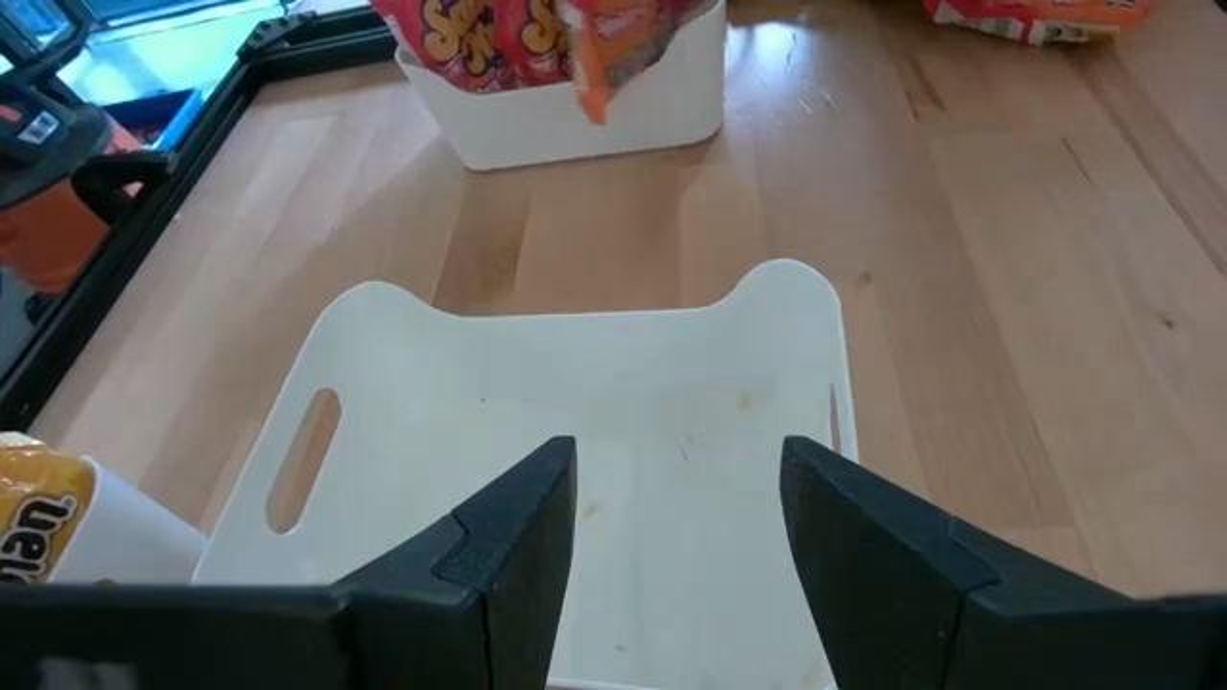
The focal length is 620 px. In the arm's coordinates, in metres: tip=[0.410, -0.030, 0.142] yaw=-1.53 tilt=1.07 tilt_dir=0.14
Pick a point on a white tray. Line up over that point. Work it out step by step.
White tray: pixel (679, 390)
Spot straight below the gripper: (721, 665)
Error right in the image ≈ -0.007 m
Error up in the image ≈ 0.110 m
Image right, in the arm's axes = (cos(yaw), sin(yaw)) = (cos(-1.53), sin(-1.53)) = (0.041, -0.999)
Image up, in the arm's axes = (-sin(yaw), cos(yaw)) = (0.999, 0.041)
Move = error right × image right + error up × image up = -0.007 × (0.041, -0.999) + 0.110 × (0.999, 0.041) = (0.110, 0.012) m
Target = tip + move = (0.410, -0.030) + (0.110, 0.012) = (0.520, -0.018) m
Distance to move = √(0.110² + 0.012²) = 0.111 m
Lined up before moving (within 0.02 m)? 0.111 ≥ 0.02, so no
